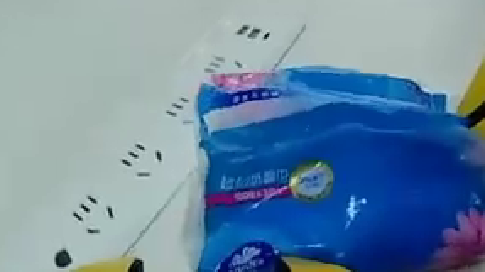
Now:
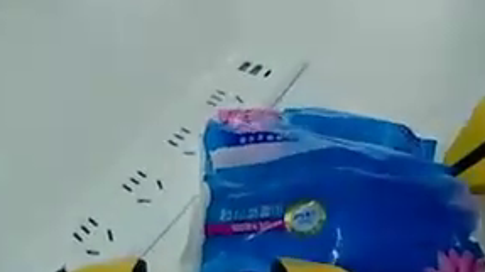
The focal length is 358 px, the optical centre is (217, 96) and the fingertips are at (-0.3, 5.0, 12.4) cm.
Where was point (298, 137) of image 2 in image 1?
[297, 93]
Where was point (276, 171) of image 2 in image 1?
[277, 131]
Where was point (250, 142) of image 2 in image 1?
[245, 101]
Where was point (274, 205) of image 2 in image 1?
[278, 169]
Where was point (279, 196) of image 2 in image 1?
[283, 159]
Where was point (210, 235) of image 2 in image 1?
[212, 206]
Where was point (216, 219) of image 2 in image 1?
[217, 188]
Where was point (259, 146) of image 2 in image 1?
[255, 104]
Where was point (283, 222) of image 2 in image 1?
[288, 187]
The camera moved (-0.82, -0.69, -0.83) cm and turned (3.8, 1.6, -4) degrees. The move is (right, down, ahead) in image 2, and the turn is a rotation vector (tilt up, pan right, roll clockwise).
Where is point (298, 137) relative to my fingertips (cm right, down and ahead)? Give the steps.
In image 1: (297, 93)
Lens distortion: small
With the camera's turn undone = (297, 93) rotated by (-3.8, -1.6, 4) degrees = (286, 122)
Shift in y = 122 - 137 = -15 px
Pixels from centre = 122 - 96 = 26 px
Depth = (focal length · move down - pixels from centre · move ahead) / shift = (358 · (-0.69) - 26 · (-0.83)) / (-15) = (-247.02 - (-21.58)) / (-15) = -225.44 / (-15) = 15.0 cm
Right of the camera = (x - centre x) · depth / focal length = (298 - 217) · 15.0 / 358 = 3.4 cm
Down from the camera = (y - centre y) · depth / focal length = (137 - 96) · 15.0 / 358 = 1.7 cm
From the fingertips = (right, down, depth) - fingertips = (3.4, 1.7, 15.0) - (-0.3, 5.0, 12.4) = (3.7, -3.3, 2.6) cm
Between the fingers? no
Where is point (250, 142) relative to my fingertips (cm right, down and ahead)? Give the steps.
In image 1: (245, 101)
Lens distortion: too large to triangulate
Depth ≈ 14.5 cm
Right of the camera = (x - centre x) · depth / focal length = (250 - 217) · 14.5 / 358 = 1.3 cm
Down from the camera = (y - centre y) · depth / focal length = (142 - 96) · 14.5 / 358 = 1.9 cm
From the fingertips = (right, down, depth) - fingertips = (1.3, 1.9, 14.5) - (-0.3, 5.0, 12.4) = (1.6, -3.1, 2.1) cm
Between the fingers? no
